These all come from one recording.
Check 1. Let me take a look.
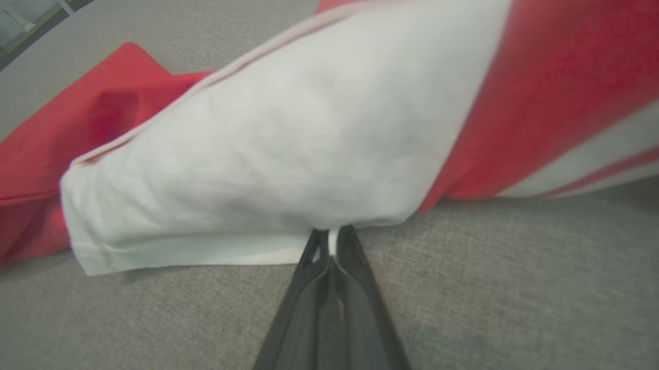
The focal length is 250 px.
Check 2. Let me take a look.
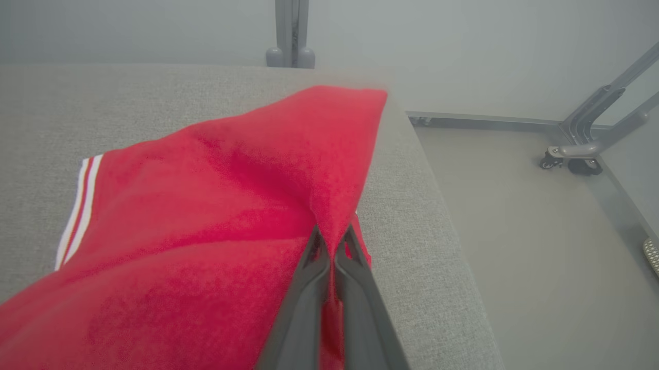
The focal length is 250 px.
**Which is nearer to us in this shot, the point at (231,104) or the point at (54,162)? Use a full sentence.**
Between the point at (231,104) and the point at (54,162), the lens is nearest to the point at (54,162).

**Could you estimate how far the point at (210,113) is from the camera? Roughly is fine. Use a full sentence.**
The picture puts the point at (210,113) at a depth of 26 cm.

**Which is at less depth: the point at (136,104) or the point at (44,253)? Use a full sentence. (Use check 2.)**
Measured from the camera, the closer of the point at (136,104) and the point at (44,253) is the point at (44,253).

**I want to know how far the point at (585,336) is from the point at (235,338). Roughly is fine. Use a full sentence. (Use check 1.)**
The distance from the point at (585,336) to the point at (235,338) is 12 cm.

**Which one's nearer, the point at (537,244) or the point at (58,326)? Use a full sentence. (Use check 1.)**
Between the point at (537,244) and the point at (58,326), the one closer to the camera is the point at (537,244).

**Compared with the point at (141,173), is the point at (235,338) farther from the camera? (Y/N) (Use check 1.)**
Y

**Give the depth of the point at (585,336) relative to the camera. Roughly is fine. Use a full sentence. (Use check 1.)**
The distance between the lens and the point at (585,336) is 7 cm.

